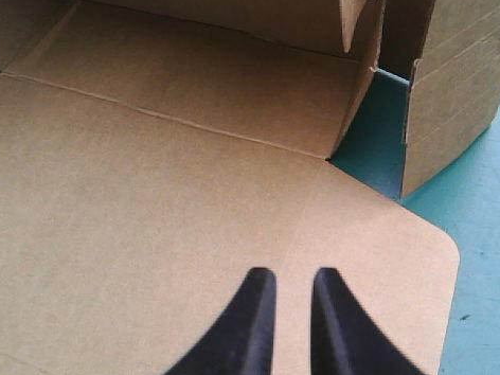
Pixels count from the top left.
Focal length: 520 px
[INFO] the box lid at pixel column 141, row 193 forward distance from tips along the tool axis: 21.6 centimeters
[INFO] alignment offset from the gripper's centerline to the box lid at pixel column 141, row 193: left 9.8 centimeters and down 6.6 centimeters
